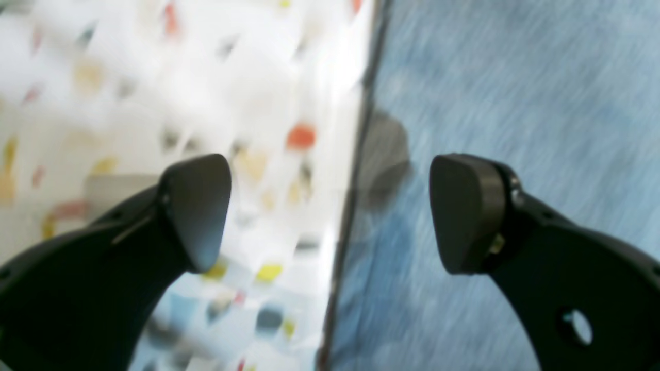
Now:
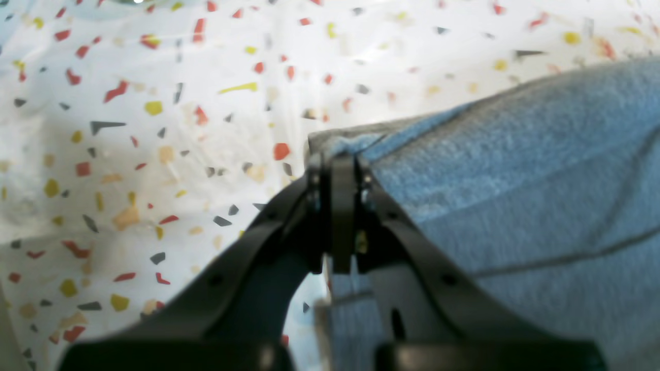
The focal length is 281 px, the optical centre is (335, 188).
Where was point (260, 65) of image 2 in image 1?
out of view
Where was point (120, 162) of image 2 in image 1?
out of view
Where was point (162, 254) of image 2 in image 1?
hidden
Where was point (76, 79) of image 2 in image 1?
out of view
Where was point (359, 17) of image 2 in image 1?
out of view
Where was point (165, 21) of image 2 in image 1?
out of view
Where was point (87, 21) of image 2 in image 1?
out of view
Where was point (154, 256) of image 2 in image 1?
hidden
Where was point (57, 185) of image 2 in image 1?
out of view
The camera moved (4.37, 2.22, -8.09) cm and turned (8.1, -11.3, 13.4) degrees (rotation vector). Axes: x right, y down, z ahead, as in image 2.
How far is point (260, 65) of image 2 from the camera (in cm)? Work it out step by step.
Match in image 1: out of view, so can't triangulate
Estimated depth ≈ 20.0 cm
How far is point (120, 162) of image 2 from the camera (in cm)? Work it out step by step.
Match in image 1: out of view, so can't triangulate
Estimated depth ≈ 19.8 cm
